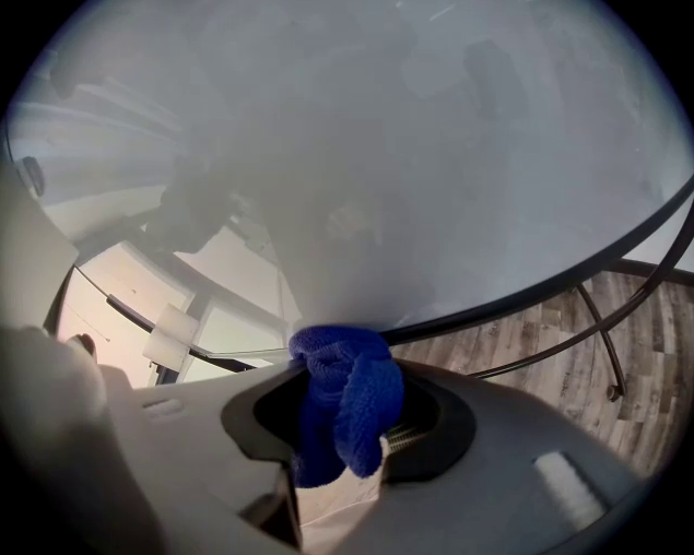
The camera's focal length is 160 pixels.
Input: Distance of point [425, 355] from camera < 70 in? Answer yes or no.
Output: yes
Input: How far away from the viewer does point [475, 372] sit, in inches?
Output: 23.3 in
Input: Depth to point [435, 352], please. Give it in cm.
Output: 77.6 cm
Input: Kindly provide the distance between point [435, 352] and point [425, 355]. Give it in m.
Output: 0.056 m
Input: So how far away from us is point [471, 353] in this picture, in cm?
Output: 65.2 cm
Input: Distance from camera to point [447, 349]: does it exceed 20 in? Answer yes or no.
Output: yes
